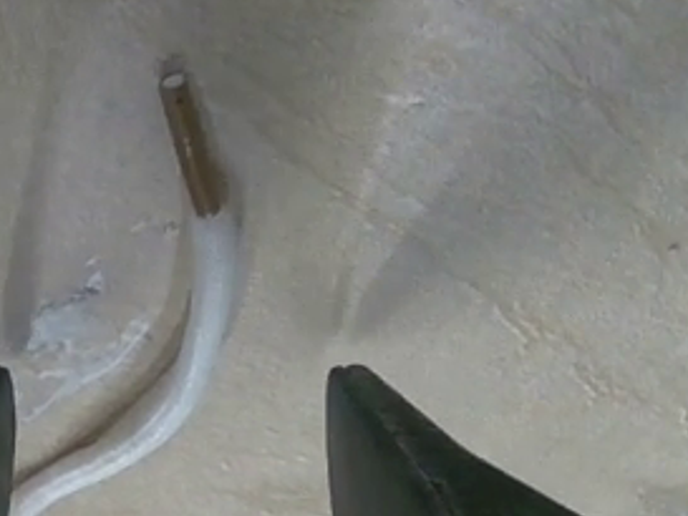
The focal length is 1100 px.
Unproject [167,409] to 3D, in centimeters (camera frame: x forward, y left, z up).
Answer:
(15.5, 2.6, -2.2)

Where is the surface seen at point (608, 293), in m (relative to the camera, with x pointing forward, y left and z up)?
(0.156, -0.035, -0.005)

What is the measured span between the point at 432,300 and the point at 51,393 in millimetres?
57

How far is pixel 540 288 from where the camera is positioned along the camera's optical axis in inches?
6.03

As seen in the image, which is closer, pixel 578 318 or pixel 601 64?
pixel 601 64

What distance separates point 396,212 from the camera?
13.8 centimetres

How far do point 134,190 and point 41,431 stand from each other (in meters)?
0.055

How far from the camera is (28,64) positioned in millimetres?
114

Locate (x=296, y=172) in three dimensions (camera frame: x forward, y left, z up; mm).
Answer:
(131, 6, 10)

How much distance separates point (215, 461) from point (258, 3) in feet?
0.291

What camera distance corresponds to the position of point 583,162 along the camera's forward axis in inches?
5.35

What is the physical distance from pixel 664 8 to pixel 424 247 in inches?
1.62

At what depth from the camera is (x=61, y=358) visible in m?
0.152

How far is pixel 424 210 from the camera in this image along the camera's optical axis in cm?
13.9

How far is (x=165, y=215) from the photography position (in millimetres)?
134

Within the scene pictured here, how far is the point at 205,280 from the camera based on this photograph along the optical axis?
0.141 metres

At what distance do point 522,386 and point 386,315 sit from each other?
0.029 metres

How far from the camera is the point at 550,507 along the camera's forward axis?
0.100 meters

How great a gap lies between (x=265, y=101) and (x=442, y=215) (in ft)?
0.098

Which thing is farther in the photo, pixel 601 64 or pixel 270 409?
pixel 270 409

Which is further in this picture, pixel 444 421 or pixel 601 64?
pixel 444 421
